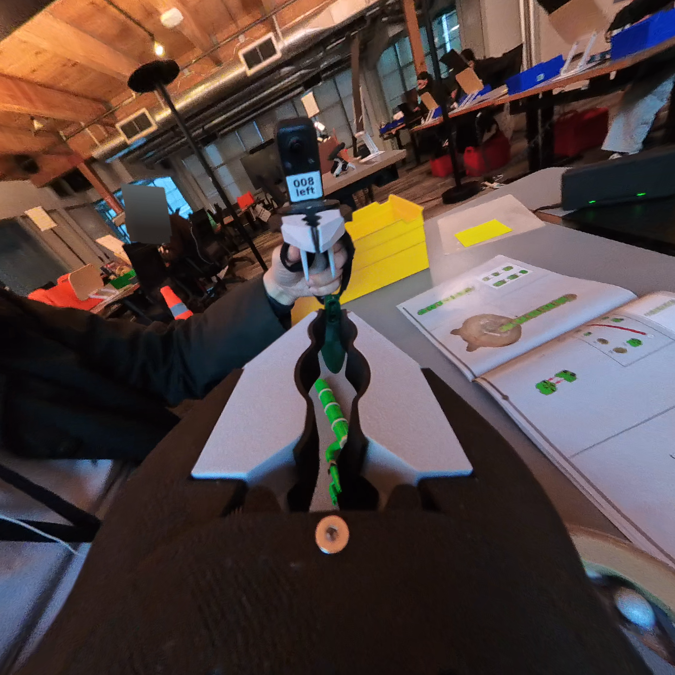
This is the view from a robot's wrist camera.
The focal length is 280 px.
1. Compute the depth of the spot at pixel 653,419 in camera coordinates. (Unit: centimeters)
about 18.9 centimeters
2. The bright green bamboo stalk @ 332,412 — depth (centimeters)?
about 29.4 centimeters
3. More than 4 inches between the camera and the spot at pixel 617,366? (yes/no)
yes
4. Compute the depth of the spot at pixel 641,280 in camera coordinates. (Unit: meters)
about 0.287 meters
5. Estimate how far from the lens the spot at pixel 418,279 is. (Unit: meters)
about 0.479 meters
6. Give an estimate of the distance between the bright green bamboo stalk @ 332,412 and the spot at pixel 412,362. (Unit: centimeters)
about 21.0 centimeters
